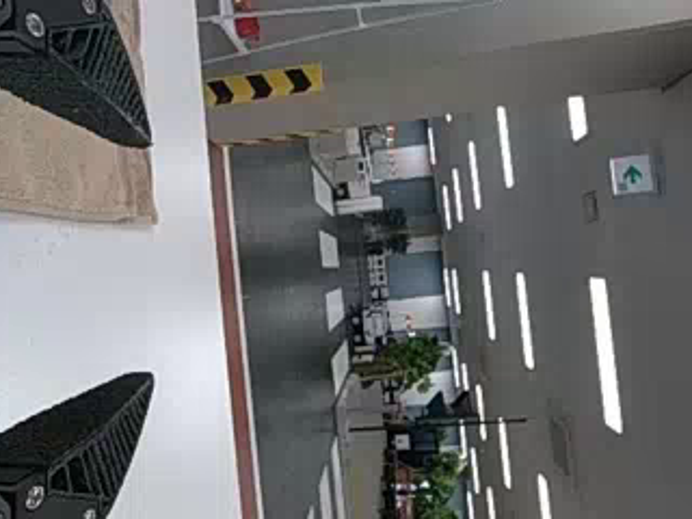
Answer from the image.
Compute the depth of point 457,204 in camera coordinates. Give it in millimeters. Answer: 8535 mm from the camera.
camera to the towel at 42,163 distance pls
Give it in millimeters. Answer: About 320 mm from the camera.
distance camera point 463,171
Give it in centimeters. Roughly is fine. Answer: 840 cm from the camera.
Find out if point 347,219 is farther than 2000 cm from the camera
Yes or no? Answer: no
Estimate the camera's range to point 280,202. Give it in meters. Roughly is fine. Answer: Its depth is about 4.63 m.
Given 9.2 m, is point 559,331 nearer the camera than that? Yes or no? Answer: yes
